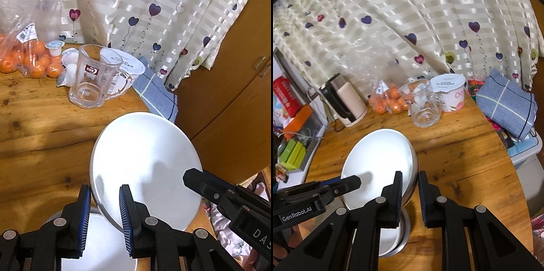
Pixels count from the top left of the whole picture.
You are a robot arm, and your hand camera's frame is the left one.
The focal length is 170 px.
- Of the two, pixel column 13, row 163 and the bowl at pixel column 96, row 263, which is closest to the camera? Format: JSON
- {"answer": "bowl at pixel column 96, row 263"}
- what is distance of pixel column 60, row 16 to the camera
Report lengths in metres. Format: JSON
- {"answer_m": 0.344}
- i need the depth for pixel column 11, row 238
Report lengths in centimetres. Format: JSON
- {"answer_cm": 4.9}
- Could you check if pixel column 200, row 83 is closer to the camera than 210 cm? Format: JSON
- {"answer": true}
